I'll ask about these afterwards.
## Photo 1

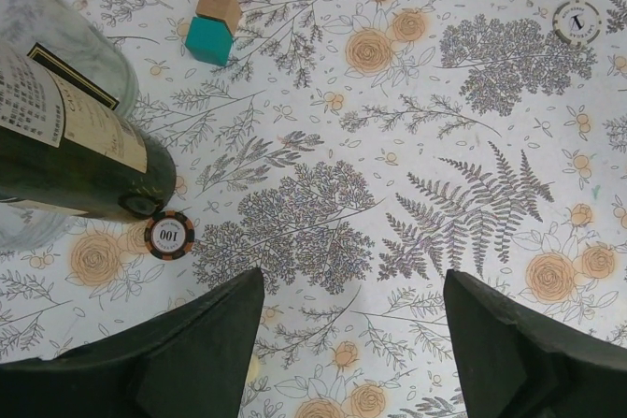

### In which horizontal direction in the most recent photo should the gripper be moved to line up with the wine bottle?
left

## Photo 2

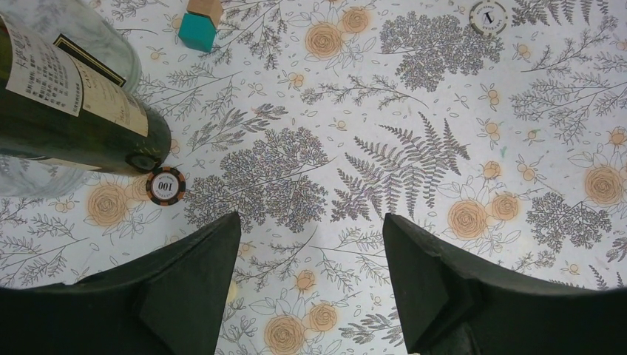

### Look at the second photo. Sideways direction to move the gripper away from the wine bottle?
right

